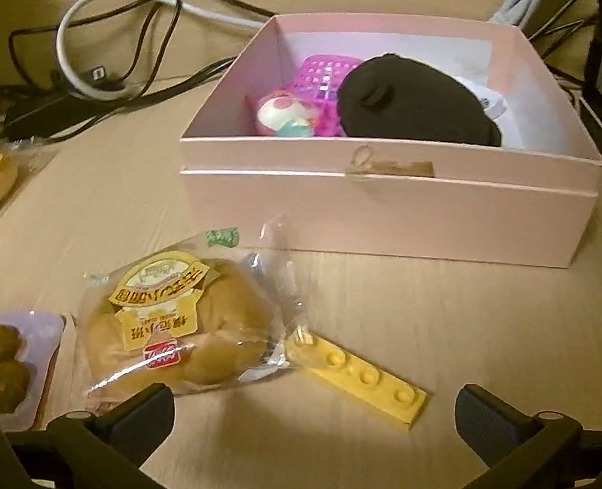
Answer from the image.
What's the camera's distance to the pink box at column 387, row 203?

0.211 m

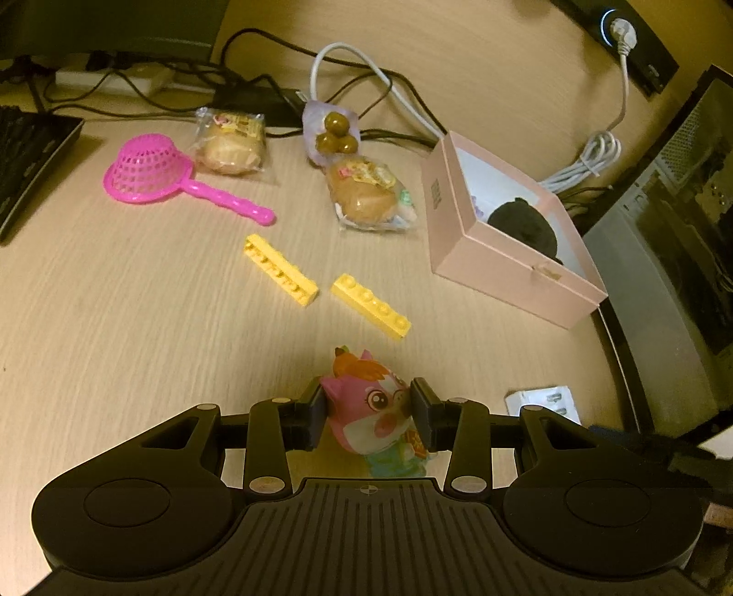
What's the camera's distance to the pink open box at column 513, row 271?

0.295 m

